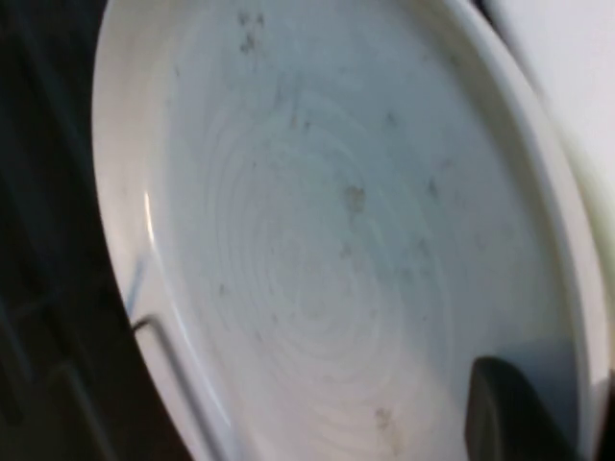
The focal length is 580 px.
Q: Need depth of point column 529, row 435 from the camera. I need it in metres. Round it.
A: 0.08m.
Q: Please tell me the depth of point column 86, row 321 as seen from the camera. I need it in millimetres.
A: 281mm.
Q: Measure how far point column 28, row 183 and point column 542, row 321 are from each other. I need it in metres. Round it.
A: 0.25m.
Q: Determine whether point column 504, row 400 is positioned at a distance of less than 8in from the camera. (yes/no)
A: Yes.
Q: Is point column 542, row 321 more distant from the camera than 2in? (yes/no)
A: Yes.
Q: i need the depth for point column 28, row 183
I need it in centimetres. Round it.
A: 29cm.
